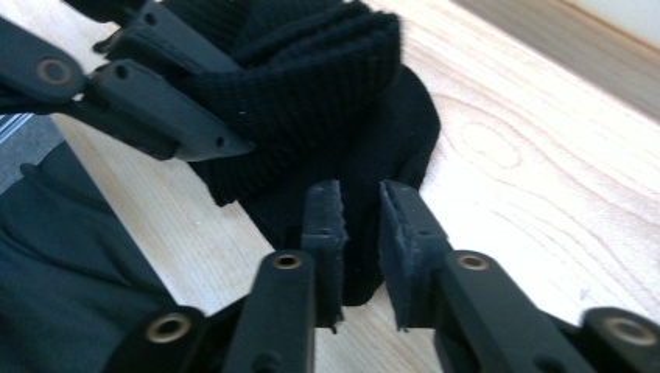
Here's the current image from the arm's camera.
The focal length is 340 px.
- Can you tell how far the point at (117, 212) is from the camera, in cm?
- around 15.3 cm
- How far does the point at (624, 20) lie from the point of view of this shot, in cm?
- around 12.7 cm
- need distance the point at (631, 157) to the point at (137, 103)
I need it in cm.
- around 15.7 cm
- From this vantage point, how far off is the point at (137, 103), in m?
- around 0.076 m
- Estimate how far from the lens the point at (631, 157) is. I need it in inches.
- around 4.7 in
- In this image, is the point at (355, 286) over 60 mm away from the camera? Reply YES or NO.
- YES
